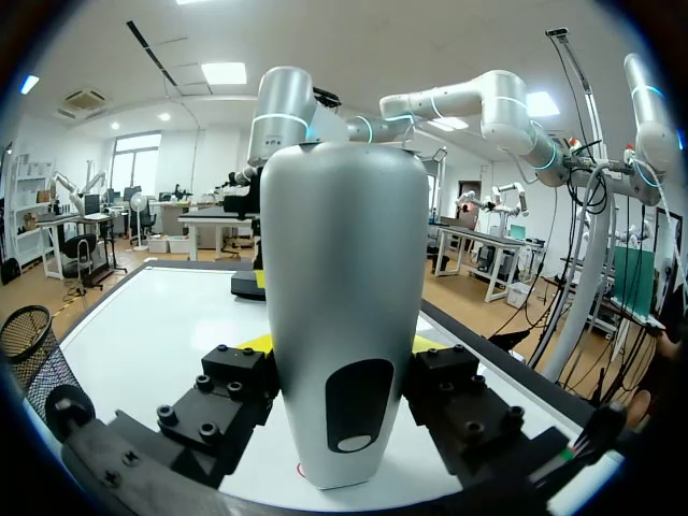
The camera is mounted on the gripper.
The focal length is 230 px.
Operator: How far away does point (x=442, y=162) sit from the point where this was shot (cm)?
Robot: 436.6 cm
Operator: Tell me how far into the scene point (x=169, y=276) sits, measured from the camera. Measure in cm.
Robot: 38.5 cm
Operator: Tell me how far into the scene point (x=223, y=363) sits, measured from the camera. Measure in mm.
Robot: 67 mm
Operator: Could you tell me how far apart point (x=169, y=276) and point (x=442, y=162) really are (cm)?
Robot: 511.6 cm
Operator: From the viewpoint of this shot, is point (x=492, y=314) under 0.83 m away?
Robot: nope
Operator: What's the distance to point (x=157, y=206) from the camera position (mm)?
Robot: 3412 mm
